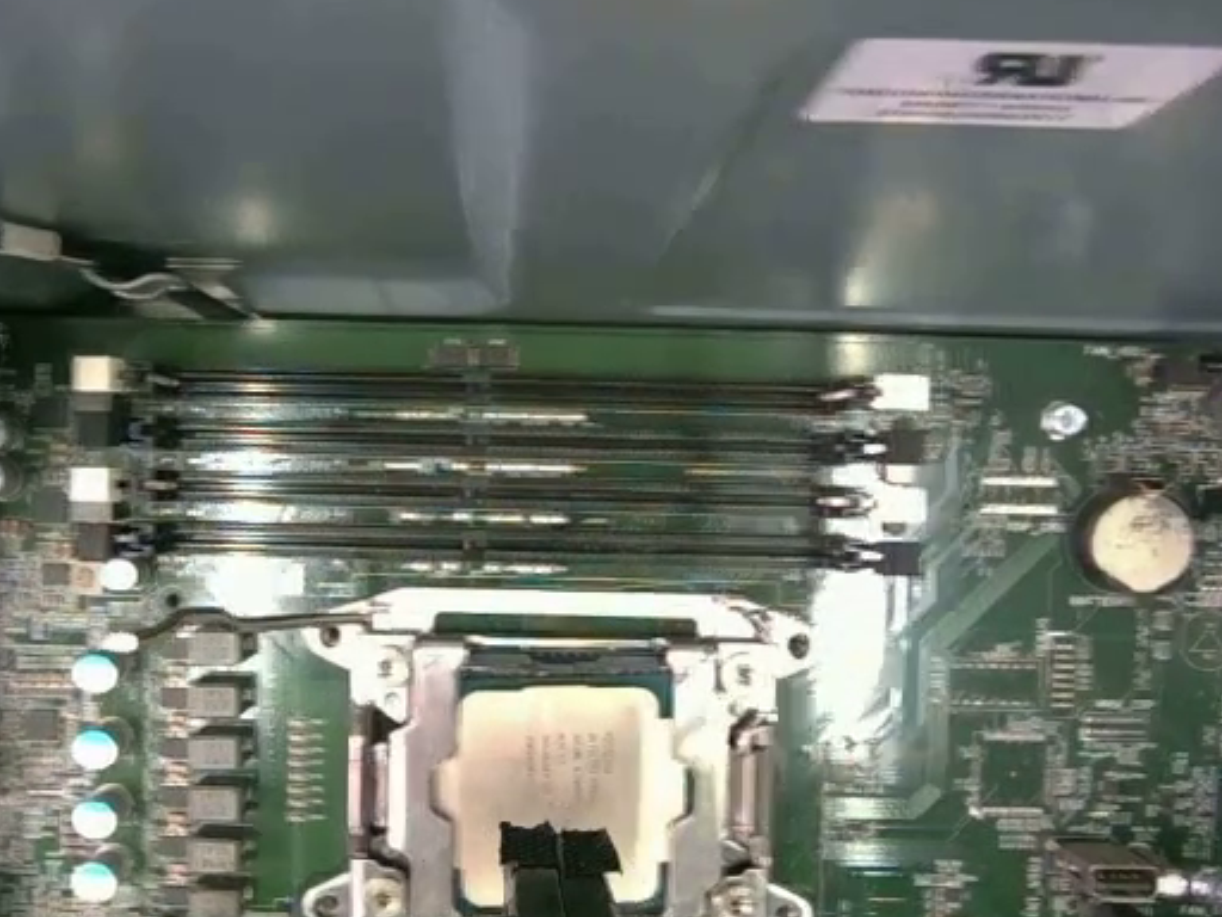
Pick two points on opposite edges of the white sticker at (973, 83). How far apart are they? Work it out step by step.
Actual span ≈ 3.1 cm
Edges: (825, 79), (1192, 89)
Span in the image = sqrt((1192 - 825)^2 + (89 - 79)^2) = 367 px
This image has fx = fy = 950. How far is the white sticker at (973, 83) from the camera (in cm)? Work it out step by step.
Depth = focal length * actual span / span in the image = 950 * 3.1 / 367 = 8.0 cm
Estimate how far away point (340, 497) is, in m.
0.191
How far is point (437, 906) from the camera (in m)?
0.186
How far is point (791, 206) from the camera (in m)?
0.117
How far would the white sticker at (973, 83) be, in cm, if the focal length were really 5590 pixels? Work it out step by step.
Depth = focal length * actual span / span in the image = 5590 * 3.1 / 367 = 47.2 cm
